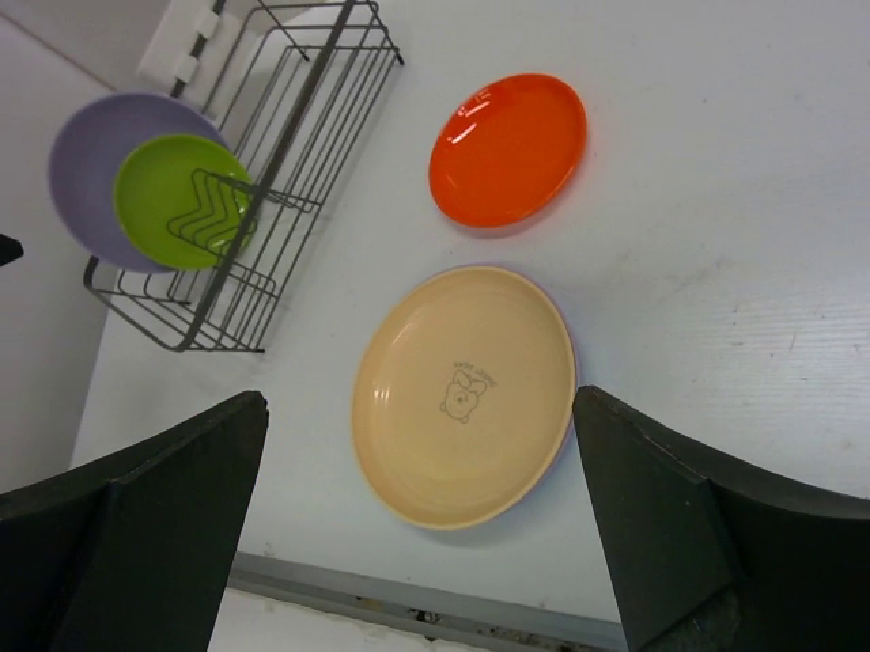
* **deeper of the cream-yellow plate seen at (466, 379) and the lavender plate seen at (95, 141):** lavender plate
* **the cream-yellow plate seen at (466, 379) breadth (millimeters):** 197
